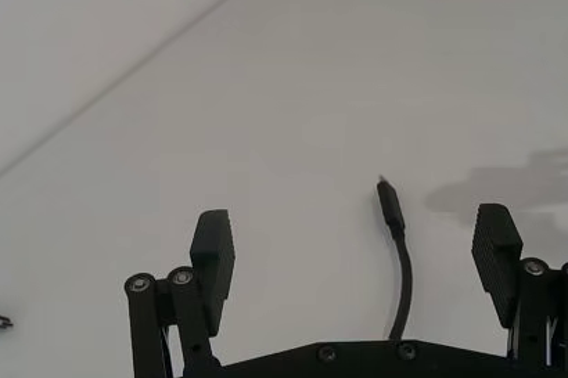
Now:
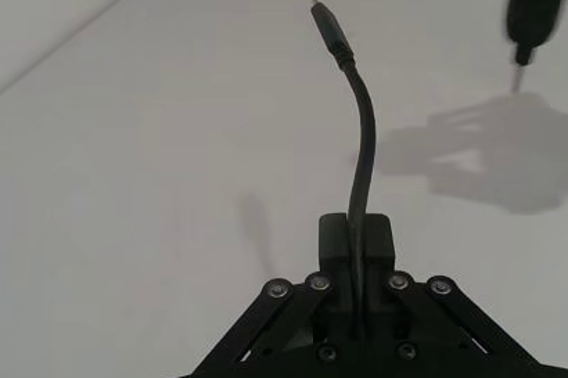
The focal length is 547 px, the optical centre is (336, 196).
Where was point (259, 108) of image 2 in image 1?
[343, 128]
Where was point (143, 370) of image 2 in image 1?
out of view
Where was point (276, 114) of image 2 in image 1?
[359, 136]
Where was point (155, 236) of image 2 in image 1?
hidden
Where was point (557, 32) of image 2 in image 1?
out of view
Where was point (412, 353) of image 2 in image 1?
on the gripper
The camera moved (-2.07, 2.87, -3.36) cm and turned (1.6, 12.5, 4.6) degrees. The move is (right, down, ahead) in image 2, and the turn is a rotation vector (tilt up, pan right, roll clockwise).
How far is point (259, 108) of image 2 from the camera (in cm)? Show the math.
In image 1: (343, 128)
Lens distortion: small
With the camera's turn undone = (343, 128) rotated by (-1.6, -12.5, -4.6) degrees = (217, 147)
Parallax in x = 217 - 259 = -42 px
Pixels from centre = 217 - 336 = -119 px
Depth = (focal length · move right - pixels from centre · move ahead) / parallax = (547 · (-2.07) - (-119) · (-3.36)) / (-42) = (-1132.29 - 399.84) / (-42) = -1532.13 / (-42) = 36.5 cm
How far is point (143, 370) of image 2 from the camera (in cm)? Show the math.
In image 1: out of view, so can't triangulate
Depth ≈ 24.1 cm
